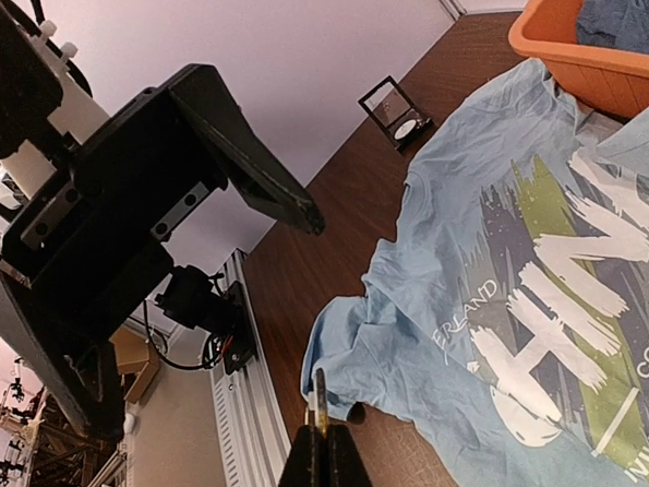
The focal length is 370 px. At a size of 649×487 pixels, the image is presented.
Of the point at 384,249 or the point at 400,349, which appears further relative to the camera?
the point at 384,249

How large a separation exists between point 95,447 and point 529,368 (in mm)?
3756

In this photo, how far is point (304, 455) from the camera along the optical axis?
0.244 feet

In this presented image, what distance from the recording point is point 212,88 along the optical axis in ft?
0.398

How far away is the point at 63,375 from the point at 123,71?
65.0 centimetres

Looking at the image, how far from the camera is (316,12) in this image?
617 millimetres

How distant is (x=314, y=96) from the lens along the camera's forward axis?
0.692 meters

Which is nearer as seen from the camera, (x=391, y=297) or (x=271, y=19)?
(x=391, y=297)

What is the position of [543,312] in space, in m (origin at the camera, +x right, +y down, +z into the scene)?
(0.177, 0.056, 0.259)

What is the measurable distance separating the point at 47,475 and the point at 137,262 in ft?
12.127

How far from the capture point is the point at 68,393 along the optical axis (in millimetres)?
82

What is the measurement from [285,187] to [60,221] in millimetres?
103

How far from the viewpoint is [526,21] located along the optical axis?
29.5cm

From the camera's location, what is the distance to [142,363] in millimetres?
758

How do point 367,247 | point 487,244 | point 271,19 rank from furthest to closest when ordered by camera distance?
point 271,19 > point 367,247 > point 487,244

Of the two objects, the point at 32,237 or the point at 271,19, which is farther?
the point at 271,19

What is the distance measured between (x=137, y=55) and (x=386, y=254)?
21.96 inches

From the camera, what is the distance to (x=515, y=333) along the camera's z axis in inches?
10.10

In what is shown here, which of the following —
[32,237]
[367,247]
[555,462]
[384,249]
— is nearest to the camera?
[32,237]

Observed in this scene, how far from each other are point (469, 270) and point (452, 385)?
11.1 cm

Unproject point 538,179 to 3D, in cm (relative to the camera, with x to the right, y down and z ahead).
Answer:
(21.3, -6.4, 32.4)

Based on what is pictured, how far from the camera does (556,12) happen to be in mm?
295

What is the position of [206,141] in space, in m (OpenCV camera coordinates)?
(-0.047, -0.040, 0.138)
